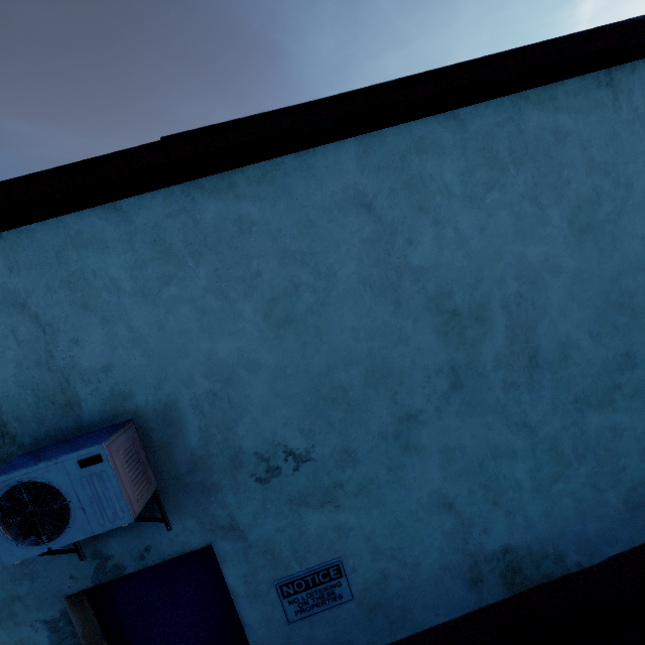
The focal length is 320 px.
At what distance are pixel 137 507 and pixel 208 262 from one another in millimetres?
1667

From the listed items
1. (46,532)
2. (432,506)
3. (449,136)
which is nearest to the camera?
(46,532)

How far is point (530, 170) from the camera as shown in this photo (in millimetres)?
2480

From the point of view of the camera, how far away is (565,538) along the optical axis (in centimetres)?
283

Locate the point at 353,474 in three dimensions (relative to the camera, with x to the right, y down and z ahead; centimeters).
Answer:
(24, 121, 256)

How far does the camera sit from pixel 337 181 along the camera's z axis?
234 cm

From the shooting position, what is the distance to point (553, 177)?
2506 millimetres

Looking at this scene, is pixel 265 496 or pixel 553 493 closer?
pixel 265 496

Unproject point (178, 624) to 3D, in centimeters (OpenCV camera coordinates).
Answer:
(-121, 253, 271)

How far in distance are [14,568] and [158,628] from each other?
1.21 meters

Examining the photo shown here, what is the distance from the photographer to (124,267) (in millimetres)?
2240

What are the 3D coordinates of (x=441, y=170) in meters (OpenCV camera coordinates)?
(0.89, -1.13, 2.41)

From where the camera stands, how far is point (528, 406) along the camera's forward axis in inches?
105

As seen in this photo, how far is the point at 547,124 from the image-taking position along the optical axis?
246cm

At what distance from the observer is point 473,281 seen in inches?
99.1

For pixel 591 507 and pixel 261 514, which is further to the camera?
pixel 591 507

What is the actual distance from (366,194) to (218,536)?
2.84 metres

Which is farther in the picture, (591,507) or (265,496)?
(591,507)

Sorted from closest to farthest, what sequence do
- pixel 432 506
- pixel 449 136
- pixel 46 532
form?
pixel 46 532 → pixel 449 136 → pixel 432 506

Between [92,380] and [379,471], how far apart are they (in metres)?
2.25

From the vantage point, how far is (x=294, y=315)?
2.40 metres

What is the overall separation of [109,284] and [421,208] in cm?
231

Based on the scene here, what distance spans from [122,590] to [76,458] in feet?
5.11
